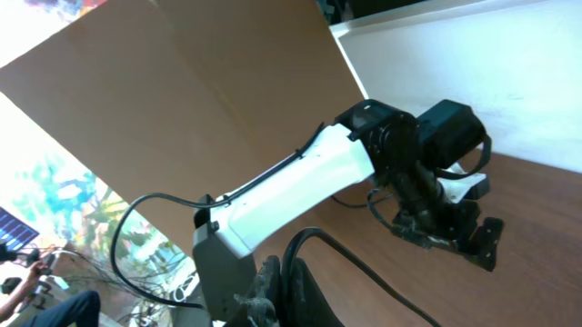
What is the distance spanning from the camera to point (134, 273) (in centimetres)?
239.7

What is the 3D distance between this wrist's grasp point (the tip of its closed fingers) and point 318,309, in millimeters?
35

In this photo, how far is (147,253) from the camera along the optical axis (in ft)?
7.877

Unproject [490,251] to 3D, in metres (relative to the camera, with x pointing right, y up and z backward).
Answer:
(0.248, -0.108, -0.358)

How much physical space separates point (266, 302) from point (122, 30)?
859 mm

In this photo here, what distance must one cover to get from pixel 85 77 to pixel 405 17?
2.596 ft

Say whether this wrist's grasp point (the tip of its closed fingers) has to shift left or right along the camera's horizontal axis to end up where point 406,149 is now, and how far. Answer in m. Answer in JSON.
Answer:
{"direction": "right", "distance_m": 0.124}

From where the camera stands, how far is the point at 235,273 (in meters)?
0.304

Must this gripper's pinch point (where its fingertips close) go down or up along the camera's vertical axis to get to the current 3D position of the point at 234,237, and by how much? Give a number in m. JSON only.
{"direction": "down", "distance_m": 0.042}

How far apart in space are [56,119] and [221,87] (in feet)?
1.370

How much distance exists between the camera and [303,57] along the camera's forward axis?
3.078 ft

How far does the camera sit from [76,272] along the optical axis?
2123 mm

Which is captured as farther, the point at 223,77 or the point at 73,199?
the point at 73,199

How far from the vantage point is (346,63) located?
100.8 centimetres

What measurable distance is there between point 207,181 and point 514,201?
31.24 inches

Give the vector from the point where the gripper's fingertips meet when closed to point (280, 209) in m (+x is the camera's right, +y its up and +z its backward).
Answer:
(-0.008, -0.014, -0.214)

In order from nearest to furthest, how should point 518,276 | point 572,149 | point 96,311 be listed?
point 518,276
point 572,149
point 96,311

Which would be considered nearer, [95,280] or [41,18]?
[41,18]

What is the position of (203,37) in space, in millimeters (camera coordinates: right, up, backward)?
(-233, 344, -805)

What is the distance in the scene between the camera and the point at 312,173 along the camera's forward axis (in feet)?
1.006

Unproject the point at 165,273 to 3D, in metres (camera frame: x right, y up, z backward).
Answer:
(-1.038, -0.941, -2.490)

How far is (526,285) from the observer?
0.498 metres

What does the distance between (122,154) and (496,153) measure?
3.225 feet

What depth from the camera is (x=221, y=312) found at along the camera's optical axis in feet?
1.025

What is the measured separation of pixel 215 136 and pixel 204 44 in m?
0.263

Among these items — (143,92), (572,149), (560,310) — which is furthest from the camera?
(143,92)

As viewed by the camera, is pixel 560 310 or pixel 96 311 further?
pixel 96 311
